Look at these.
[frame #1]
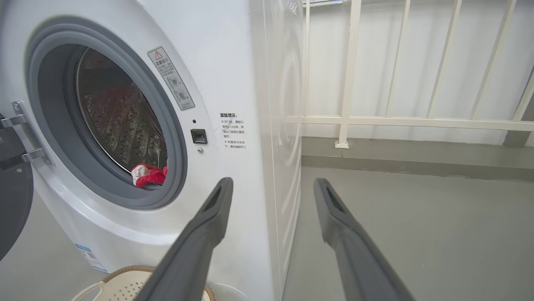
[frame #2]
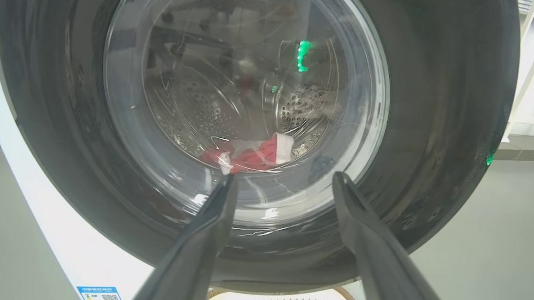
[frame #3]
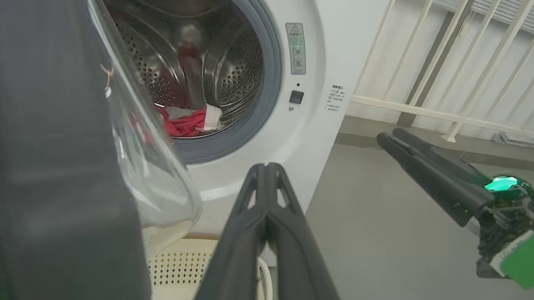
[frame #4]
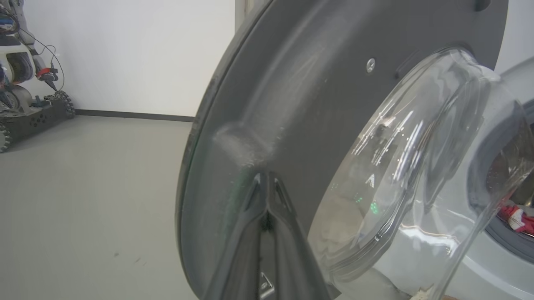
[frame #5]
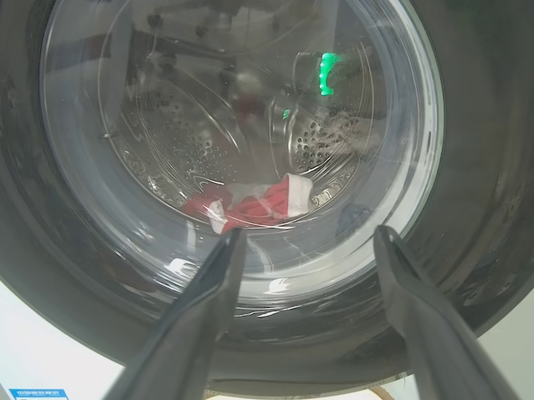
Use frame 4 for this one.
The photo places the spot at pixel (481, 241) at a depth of 16.0 inches.
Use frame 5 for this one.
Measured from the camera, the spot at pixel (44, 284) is 12.2 inches away.
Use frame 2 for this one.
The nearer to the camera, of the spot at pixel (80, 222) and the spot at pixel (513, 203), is the spot at pixel (80, 222).
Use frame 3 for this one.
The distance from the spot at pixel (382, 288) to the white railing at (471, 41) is 53.6 inches.
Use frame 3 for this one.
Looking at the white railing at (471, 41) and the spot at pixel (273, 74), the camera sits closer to the spot at pixel (273, 74).
